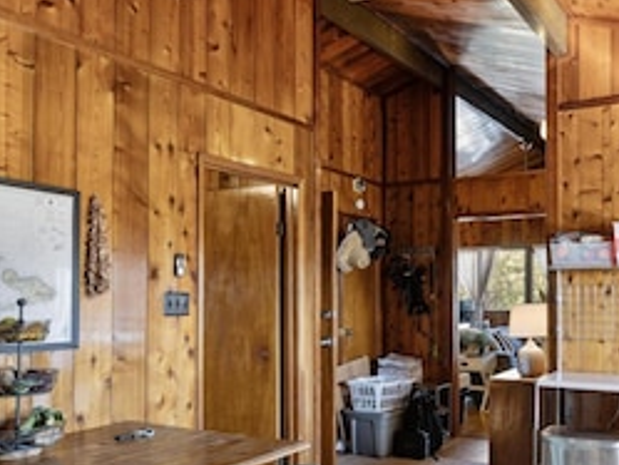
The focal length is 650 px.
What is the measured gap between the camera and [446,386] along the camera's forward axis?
6195 mm

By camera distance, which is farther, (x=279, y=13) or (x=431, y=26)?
(x=431, y=26)

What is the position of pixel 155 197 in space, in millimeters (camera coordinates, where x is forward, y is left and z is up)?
(3476, 726, 156)

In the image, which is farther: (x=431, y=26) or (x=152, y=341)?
(x=431, y=26)

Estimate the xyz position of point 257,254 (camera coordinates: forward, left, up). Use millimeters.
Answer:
(4321, 295, -161)

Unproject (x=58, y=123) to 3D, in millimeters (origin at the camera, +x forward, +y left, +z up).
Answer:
(3102, 1032, 451)

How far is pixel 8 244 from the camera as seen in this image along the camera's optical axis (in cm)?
285

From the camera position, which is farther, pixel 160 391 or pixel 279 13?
pixel 279 13

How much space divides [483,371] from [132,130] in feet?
16.3

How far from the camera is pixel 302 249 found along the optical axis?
4319mm

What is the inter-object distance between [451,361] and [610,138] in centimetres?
334

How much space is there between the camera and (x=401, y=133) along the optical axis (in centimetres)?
707

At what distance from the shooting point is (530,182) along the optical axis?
620 cm

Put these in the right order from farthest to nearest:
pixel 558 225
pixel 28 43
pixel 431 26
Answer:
pixel 431 26
pixel 558 225
pixel 28 43

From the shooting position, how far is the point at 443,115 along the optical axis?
261 inches

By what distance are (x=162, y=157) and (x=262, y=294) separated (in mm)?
1164

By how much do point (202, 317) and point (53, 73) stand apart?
137cm

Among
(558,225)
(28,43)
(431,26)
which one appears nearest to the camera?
(28,43)

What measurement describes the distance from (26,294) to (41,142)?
64 centimetres

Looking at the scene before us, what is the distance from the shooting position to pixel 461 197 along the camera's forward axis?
6.49 meters

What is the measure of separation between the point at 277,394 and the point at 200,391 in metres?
0.70

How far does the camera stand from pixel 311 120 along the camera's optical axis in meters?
4.50

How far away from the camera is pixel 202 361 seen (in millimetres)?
3715
